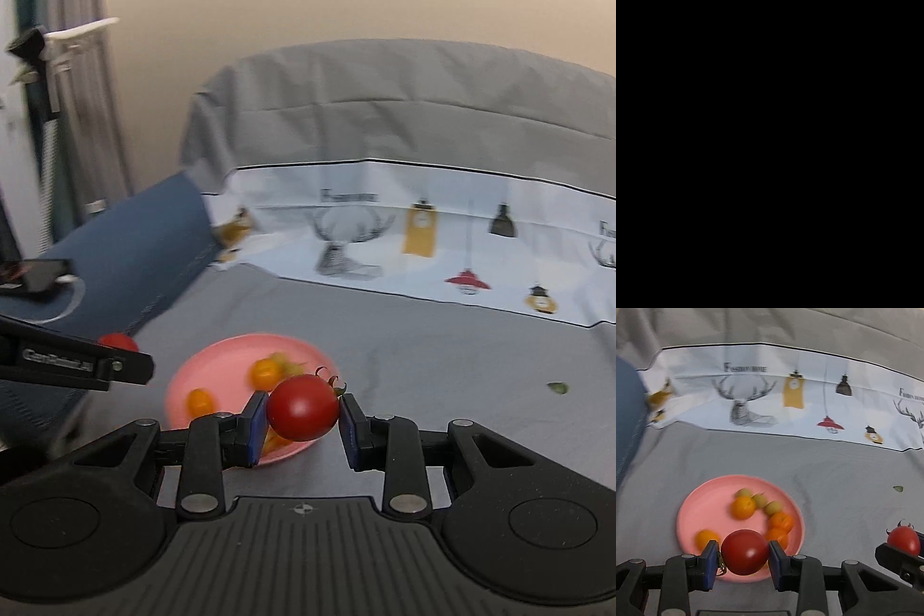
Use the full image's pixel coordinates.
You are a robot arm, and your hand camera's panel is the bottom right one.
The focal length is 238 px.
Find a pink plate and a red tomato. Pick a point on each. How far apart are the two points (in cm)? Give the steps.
Pink plate: at (700, 511), depth: about 39.2 cm
Red tomato: at (745, 552), depth: about 13.6 cm
Gap across the image: about 7.5 cm
Depth gap = 39.2 - 13.6 = 25.6 cm
Distance = sqrt(gap across the image^2 + depth gap^2) = sqrt(7.5^2 + 25.6^2) = 26.7 cm
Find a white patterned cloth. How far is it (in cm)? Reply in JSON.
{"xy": [815, 403], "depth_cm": 65.5}
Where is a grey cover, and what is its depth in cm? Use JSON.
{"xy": [847, 492], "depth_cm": 46.3}
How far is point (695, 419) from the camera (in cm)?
57.5
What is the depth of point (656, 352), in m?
0.510
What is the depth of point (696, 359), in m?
0.577
